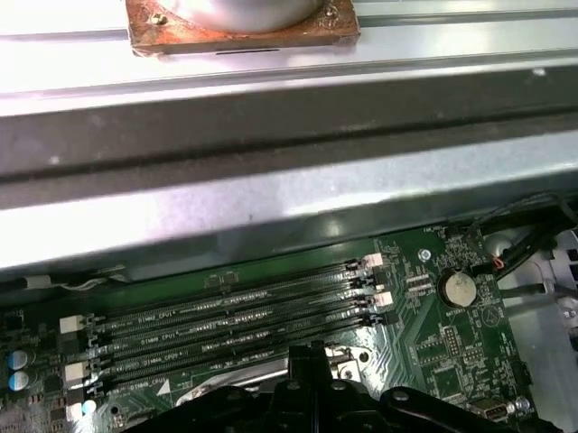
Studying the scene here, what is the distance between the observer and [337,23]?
0.253 metres

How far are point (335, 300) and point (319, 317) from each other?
0.013 m

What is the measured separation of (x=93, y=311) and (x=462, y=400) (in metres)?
0.203

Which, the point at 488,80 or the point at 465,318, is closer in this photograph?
the point at 488,80

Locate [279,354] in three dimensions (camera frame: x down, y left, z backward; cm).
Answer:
(6.9, 0.4, -18.4)

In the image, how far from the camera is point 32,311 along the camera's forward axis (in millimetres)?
170

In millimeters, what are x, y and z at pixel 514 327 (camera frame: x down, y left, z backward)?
(70, -148, -231)

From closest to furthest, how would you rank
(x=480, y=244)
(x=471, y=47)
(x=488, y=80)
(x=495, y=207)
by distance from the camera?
(x=488, y=80), (x=495, y=207), (x=480, y=244), (x=471, y=47)

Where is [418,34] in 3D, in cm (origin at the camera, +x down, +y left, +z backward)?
(-14.5, -10.2, -27.7)

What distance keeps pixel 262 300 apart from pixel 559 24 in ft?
1.126

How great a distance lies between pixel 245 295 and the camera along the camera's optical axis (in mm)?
188

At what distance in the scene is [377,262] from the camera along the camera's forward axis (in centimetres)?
18.9

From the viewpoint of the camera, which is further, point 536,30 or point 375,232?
point 536,30

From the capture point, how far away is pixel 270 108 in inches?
1.93

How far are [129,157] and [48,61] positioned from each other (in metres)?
0.234

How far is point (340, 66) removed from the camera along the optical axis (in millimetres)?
258

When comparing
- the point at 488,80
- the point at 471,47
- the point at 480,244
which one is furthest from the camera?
the point at 471,47

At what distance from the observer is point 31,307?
6.70 inches

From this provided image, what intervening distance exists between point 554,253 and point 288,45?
0.236 metres

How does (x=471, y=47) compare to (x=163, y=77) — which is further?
(x=471, y=47)

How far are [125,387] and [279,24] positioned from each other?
236 millimetres

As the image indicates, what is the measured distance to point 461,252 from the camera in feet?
0.717

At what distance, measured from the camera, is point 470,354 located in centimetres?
20.6
